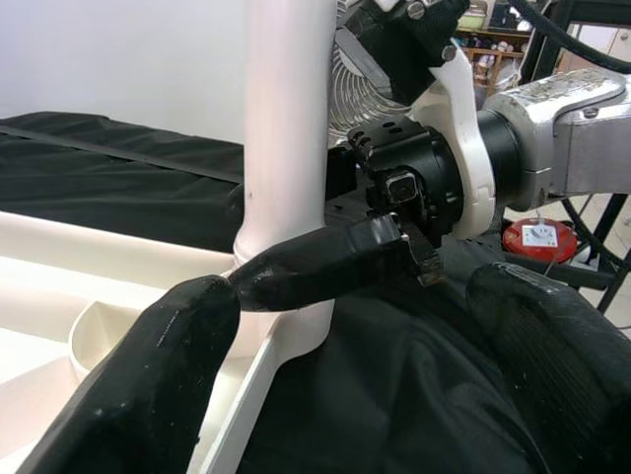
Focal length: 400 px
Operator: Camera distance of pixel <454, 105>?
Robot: 15.5 centimeters
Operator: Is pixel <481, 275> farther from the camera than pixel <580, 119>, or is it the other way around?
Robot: pixel <580, 119>
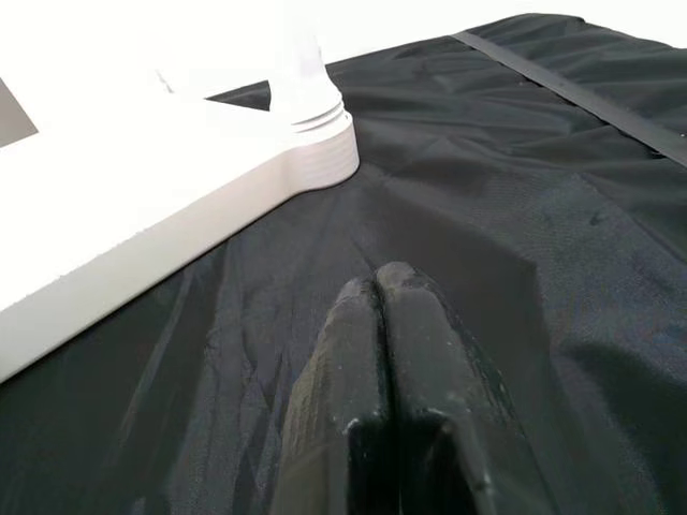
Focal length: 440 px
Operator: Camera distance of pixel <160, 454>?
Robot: 15.6 centimeters
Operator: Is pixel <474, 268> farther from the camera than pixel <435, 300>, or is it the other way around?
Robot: pixel <474, 268>
